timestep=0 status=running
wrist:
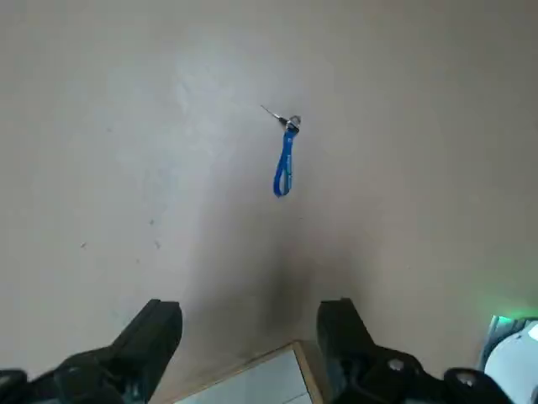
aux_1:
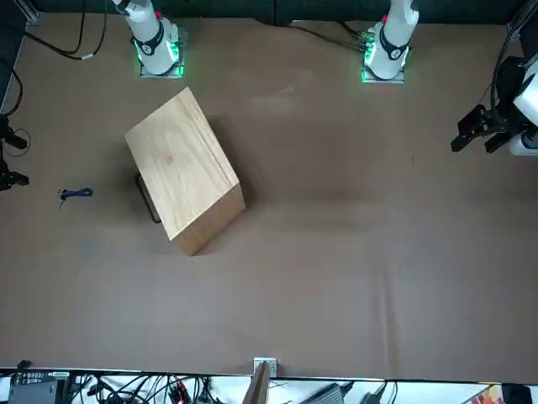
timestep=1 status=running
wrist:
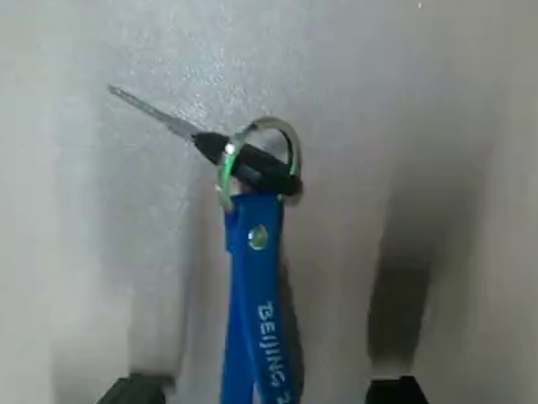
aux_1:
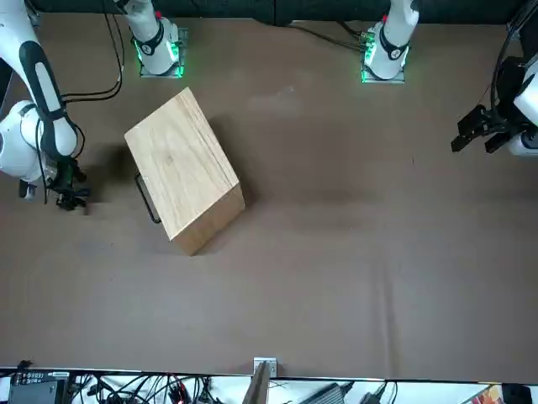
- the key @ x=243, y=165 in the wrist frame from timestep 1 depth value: 14 cm
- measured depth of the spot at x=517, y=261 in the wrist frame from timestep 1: 16 cm
